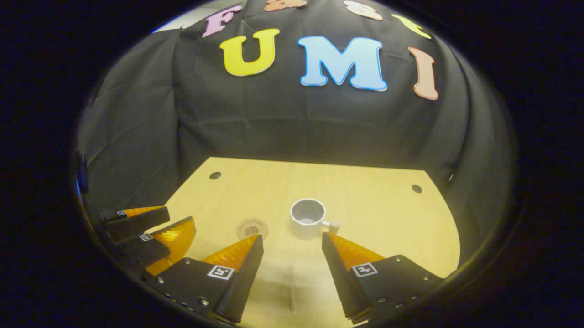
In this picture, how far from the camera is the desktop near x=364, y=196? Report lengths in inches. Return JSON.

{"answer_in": 18.0}

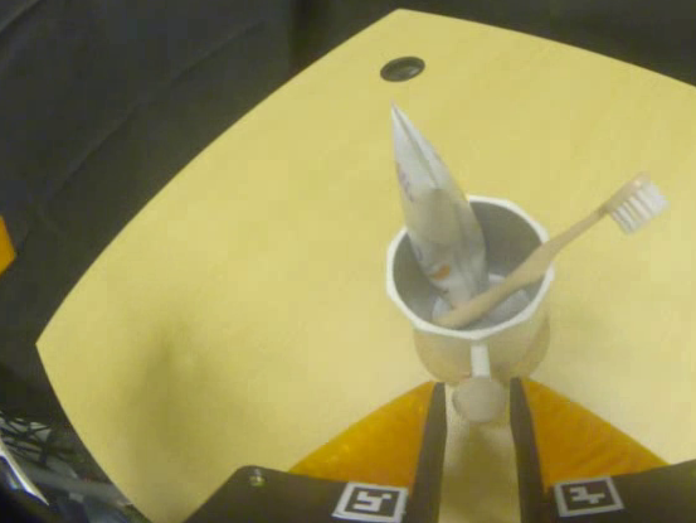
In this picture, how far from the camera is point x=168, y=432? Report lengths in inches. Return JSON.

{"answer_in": 12.4}

